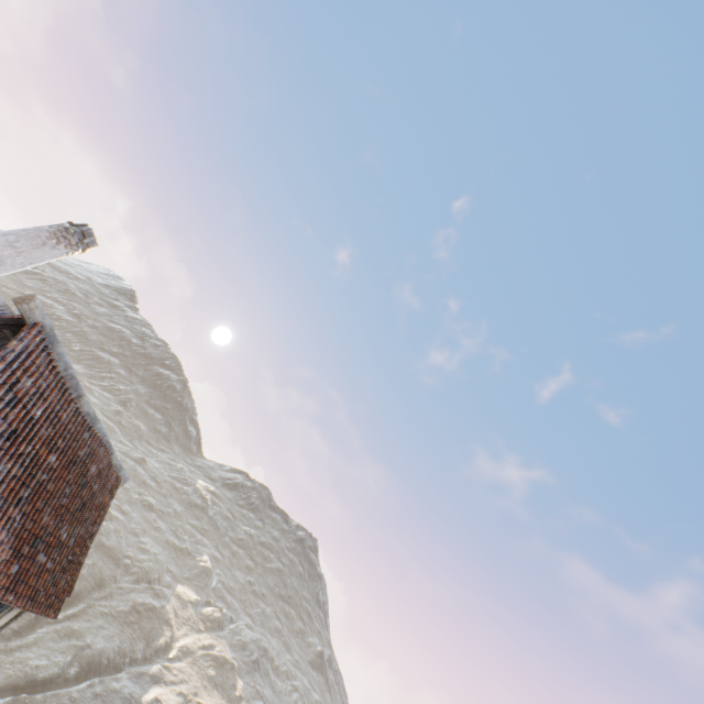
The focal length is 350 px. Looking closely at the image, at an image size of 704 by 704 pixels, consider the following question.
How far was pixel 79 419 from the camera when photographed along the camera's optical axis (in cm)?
874

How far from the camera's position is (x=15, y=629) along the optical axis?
24.7 metres

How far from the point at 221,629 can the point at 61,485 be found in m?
53.1

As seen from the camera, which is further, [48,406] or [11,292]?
[11,292]

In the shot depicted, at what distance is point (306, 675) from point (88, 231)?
8103 cm

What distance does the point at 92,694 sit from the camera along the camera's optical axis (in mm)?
25016

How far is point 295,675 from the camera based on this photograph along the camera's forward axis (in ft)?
185

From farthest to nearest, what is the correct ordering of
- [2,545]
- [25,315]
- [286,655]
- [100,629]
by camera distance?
[286,655] > [100,629] > [2,545] > [25,315]

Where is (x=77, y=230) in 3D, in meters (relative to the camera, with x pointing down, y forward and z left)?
(-2.98, 8.63, 6.73)

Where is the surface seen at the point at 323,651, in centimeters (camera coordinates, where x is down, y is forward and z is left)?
(6419, 7538, 601)

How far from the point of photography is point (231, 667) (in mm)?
40875

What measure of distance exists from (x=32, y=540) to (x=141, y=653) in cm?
3596

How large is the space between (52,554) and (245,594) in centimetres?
6998

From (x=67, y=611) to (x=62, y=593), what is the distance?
96.9 ft

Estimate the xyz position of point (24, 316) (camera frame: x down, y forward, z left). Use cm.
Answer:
(-64, 630, 585)

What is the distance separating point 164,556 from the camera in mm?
48938

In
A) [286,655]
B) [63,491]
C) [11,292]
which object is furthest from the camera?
[11,292]

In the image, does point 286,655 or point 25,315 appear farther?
point 286,655

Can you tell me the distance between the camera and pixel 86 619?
29.7 meters

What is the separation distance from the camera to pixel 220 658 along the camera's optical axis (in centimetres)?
4069

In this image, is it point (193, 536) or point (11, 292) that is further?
point (11, 292)

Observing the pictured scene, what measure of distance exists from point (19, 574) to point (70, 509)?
177cm

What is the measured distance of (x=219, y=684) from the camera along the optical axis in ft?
124
